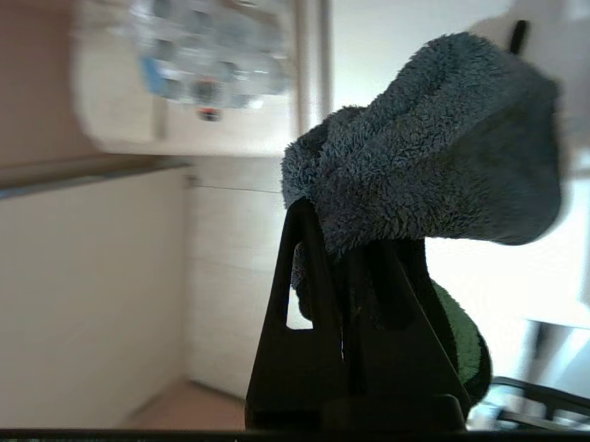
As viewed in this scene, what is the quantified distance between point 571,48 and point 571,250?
0.152m

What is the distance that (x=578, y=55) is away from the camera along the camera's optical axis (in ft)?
0.924

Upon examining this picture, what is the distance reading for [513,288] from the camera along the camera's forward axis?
1.131ft

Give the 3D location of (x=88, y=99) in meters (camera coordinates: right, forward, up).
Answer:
(-0.518, 0.988, 0.304)

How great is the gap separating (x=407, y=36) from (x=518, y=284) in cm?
23.3

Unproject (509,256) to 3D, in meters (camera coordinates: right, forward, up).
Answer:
(0.184, 0.339, -0.030)

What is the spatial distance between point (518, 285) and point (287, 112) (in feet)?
1.976

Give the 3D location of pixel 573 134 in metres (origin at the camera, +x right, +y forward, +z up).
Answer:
(0.207, 0.294, 0.065)

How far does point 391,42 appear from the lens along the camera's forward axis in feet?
1.125

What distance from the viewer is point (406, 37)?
337 mm

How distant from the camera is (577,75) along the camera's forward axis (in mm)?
284

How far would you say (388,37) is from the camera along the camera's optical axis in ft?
1.124

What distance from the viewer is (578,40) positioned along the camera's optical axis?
28.1cm

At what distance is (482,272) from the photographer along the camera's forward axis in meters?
0.353

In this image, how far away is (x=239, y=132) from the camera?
91.2 centimetres
